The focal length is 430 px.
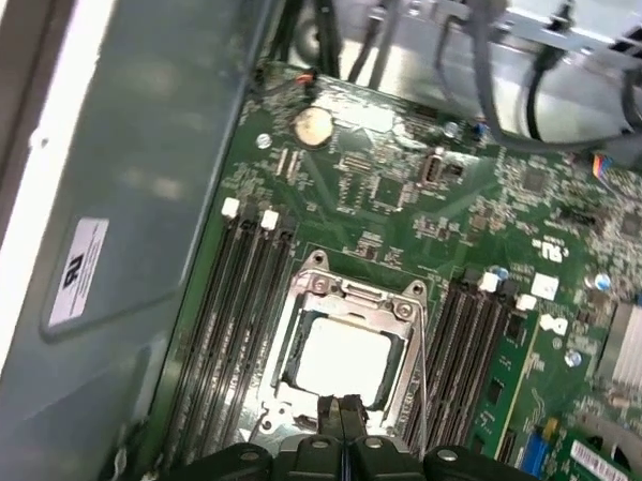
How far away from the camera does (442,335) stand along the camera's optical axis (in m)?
0.227

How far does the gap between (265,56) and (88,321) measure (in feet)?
0.565

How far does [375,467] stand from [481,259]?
0.159m

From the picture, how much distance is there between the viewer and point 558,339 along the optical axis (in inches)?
9.12

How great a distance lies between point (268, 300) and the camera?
226 millimetres

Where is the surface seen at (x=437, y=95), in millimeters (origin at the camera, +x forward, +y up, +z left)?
(244, 83, -67)

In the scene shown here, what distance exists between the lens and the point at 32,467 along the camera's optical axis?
124mm

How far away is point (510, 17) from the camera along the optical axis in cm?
15.4

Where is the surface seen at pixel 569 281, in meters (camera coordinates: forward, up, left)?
(0.232, -0.022, -0.135)

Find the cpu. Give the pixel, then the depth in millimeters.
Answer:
(342,360), 220 millimeters

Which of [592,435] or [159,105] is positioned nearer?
[159,105]

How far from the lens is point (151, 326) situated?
19.6 cm

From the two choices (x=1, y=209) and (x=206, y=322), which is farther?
(x=206, y=322)

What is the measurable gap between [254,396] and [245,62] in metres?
0.174

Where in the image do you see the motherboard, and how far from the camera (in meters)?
(401, 192), 0.230 meters

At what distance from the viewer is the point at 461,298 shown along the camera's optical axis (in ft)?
0.742

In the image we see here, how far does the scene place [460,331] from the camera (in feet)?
0.744

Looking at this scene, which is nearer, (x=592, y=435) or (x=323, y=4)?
(x=592, y=435)

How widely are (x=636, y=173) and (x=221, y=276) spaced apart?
232 millimetres
